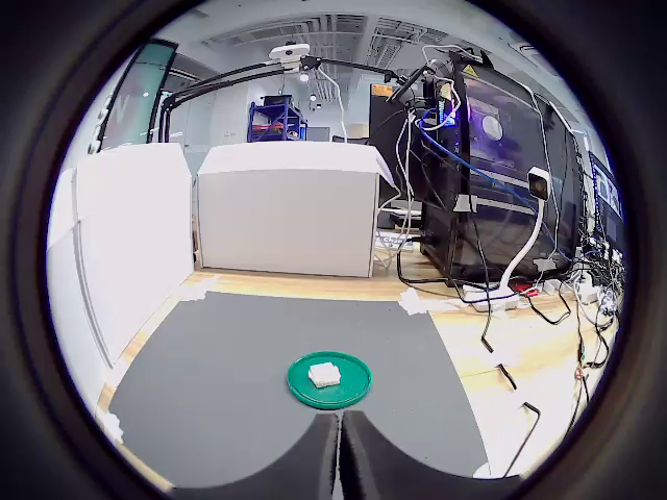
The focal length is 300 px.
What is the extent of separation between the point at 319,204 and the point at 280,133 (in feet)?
12.19

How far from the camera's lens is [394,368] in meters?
0.30

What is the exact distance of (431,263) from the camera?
0.63 meters

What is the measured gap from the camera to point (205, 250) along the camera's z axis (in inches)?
21.07

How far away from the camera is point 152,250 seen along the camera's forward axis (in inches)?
14.38

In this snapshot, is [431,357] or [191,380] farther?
[431,357]

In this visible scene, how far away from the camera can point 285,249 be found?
0.53 meters

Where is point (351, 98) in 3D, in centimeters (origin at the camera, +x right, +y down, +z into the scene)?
(26.2, -278.8, 438.8)

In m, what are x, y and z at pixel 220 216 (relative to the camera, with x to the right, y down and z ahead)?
(-0.215, -0.078, 0.507)

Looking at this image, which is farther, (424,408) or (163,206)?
(163,206)

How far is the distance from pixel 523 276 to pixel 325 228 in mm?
438

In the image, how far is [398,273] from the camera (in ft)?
1.83

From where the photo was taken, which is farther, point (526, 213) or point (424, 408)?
point (526, 213)

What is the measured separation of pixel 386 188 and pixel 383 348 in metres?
0.35

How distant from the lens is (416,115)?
0.54 meters

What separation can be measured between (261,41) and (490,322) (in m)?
4.59

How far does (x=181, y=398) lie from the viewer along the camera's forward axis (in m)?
0.22

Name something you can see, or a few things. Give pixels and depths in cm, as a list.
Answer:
- green lid [354,392]: 26.0 cm
- white terminal [324,374]: 27.2 cm
